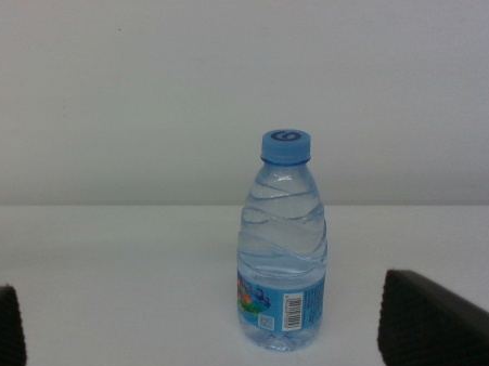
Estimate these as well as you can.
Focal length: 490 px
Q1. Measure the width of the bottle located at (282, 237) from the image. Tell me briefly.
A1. The bottle located at (282, 237): about 6.0 centimetres.

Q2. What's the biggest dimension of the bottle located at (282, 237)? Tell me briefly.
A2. Around 16.3 centimetres, longest side.

